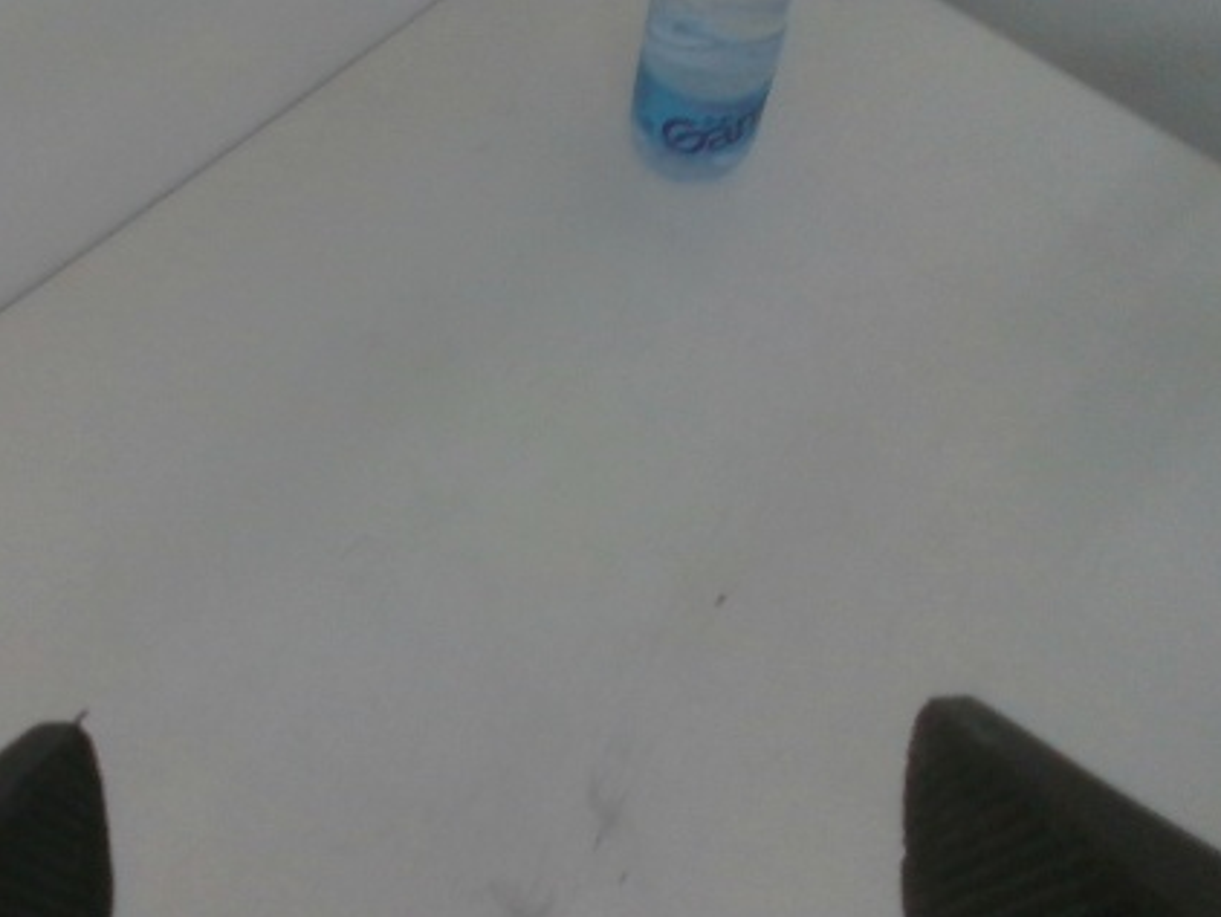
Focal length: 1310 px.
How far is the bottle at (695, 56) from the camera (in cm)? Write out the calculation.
Physical size ≈ 6.0 cm
Opposite edges: (644, 47), (772, 71)
Apparent size = sqrt((772 - 644)^2 + (71 - 47)^2) = 130 px
Distance = focal length * physical size / apparent size = 1310 * 6.0 / 130 = 60.5 cm
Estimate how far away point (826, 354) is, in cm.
61.0
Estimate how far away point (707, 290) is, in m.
0.63
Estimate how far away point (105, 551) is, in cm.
58.3
